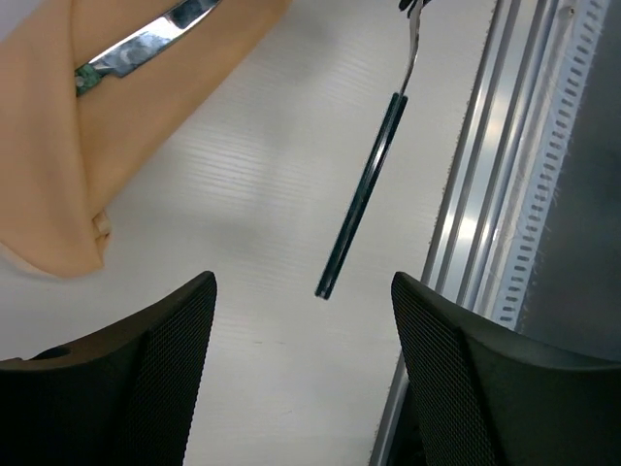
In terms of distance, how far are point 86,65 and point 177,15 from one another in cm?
6.6

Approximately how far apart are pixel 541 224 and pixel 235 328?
334mm

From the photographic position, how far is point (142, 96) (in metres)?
0.25

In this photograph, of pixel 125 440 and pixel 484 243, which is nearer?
pixel 125 440

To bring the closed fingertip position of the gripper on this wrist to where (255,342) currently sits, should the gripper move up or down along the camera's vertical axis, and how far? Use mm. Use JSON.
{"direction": "down", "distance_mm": 70}

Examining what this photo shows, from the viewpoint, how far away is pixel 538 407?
5.6 cm

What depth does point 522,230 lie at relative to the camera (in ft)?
1.30

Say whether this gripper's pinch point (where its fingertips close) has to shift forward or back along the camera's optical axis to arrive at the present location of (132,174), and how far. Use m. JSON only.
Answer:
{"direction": "forward", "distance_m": 0.099}

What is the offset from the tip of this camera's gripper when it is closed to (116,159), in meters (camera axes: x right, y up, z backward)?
(-0.121, 0.066, -0.092)

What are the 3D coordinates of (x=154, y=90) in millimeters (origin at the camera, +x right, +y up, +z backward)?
(-103, 95, -248)

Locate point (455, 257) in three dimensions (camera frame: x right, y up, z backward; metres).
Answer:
(0.141, -0.022, -0.372)

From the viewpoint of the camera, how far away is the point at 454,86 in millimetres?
342

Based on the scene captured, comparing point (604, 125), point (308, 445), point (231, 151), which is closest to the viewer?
point (231, 151)

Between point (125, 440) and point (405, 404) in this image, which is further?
point (405, 404)

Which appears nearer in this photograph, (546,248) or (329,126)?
(329,126)

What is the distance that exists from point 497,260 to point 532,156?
0.11 meters

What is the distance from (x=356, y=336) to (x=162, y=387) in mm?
274

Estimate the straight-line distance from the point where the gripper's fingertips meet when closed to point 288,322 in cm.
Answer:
18.2

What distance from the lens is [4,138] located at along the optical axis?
0.716 feet

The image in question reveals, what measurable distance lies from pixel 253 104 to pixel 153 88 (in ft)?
0.23

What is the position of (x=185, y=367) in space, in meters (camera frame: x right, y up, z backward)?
(-0.035, -0.037, -0.107)

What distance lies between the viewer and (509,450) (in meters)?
0.07

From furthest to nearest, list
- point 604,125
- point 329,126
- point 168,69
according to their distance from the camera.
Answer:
point 604,125
point 329,126
point 168,69

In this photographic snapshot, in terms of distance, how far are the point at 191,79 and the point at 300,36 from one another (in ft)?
0.30

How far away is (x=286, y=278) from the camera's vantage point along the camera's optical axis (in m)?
0.32

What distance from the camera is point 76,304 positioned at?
0.863 ft

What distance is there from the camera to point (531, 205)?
39.5 centimetres
